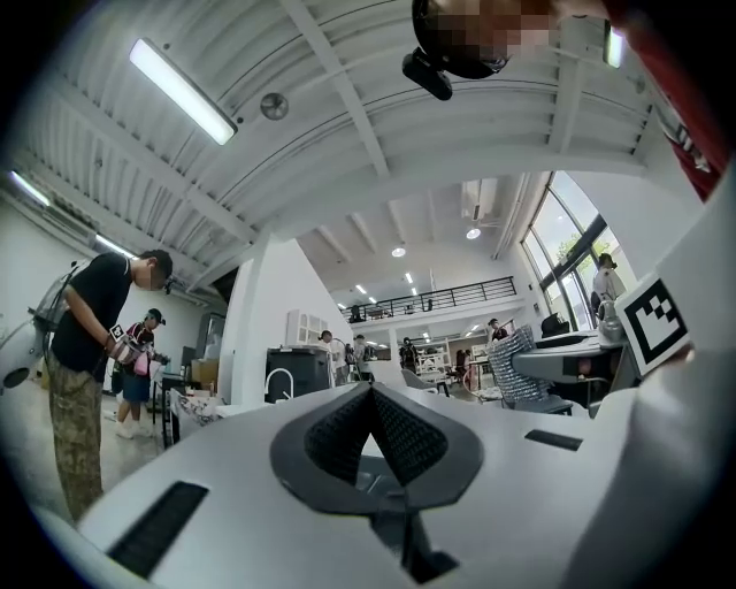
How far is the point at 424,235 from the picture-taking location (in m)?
6.432

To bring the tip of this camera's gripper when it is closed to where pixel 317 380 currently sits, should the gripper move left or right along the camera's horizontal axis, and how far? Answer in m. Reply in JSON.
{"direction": "left", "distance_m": 0.456}

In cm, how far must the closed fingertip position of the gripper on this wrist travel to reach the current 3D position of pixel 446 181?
175.3

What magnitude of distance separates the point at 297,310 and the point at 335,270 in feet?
17.433

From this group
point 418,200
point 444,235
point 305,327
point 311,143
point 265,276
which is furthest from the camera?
point 444,235

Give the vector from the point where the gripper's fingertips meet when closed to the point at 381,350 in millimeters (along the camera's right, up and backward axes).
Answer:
(662, -2381, -7340)

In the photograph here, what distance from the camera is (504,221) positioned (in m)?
4.438

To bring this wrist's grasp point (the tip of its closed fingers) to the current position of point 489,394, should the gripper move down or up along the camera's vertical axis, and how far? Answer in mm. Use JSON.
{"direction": "down", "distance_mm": 877}

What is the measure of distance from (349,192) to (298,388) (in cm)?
188.8

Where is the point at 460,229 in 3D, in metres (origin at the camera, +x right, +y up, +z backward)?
(3.586, 2.522, -5.845)

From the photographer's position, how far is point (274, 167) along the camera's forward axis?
1.335 metres

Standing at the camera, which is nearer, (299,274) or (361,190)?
(361,190)

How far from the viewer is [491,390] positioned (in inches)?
54.55

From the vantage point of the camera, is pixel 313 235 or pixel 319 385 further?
pixel 313 235

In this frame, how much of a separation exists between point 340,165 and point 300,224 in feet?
2.484

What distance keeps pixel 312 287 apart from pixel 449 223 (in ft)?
17.108

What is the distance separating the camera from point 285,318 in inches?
116.46

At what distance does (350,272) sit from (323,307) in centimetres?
394.5

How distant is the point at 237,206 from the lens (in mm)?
1657

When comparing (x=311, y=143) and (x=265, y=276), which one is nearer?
(x=311, y=143)

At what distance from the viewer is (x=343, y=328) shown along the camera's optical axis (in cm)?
509.7

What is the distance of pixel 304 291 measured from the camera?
3.594 metres

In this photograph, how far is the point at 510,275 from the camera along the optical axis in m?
5.378

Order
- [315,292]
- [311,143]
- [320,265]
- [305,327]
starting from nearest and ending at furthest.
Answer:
[311,143]
[305,327]
[315,292]
[320,265]

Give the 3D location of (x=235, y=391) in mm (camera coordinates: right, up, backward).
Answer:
(-1185, -871, -1221)

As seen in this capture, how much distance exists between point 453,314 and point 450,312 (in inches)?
5.96

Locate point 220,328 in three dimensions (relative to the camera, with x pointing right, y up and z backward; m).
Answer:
(-2.495, -0.561, -2.411)
